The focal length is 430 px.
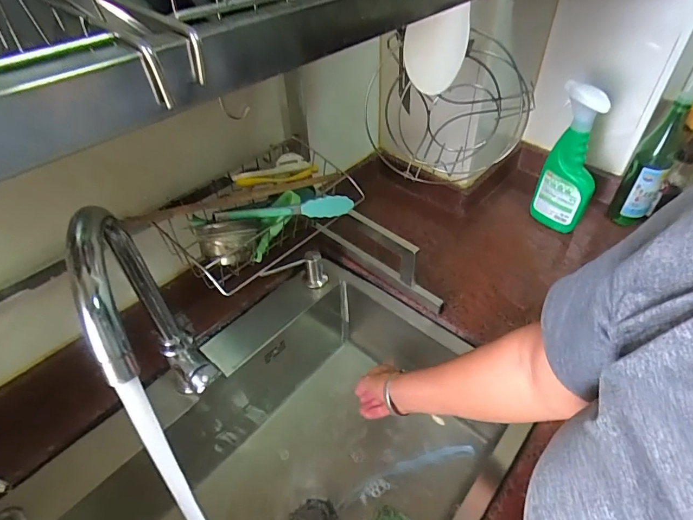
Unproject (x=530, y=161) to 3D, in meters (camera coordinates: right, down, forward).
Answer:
(0.401, -0.214, 0.897)

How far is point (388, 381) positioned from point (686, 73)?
0.997 m

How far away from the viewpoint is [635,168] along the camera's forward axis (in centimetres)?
72.4

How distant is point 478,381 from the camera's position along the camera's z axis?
0.457 m

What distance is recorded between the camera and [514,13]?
0.605 metres

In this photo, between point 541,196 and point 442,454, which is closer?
point 442,454

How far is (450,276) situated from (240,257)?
37.1 centimetres

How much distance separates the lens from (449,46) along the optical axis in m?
0.327

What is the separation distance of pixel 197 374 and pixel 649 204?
0.826 meters

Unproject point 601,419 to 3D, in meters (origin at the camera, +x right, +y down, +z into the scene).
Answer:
(0.130, 0.082, 0.208)

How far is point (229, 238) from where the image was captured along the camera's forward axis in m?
0.551

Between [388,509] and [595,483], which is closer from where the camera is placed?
[595,483]

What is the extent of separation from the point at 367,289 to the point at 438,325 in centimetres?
14.1

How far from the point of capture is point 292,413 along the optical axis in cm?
70.1

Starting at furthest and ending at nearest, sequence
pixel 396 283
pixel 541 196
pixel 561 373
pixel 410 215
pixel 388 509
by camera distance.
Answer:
pixel 410 215, pixel 541 196, pixel 396 283, pixel 388 509, pixel 561 373

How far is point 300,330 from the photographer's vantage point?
0.813 metres

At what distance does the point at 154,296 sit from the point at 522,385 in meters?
0.413

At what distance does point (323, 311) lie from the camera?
831 millimetres

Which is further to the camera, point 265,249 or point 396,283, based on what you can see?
point 396,283

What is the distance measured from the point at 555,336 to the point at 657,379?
149mm

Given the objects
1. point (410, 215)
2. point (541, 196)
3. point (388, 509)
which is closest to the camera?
point (388, 509)

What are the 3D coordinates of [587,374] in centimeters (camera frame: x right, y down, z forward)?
(16.0, 7.6, 27.0)

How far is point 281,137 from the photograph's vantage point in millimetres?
689
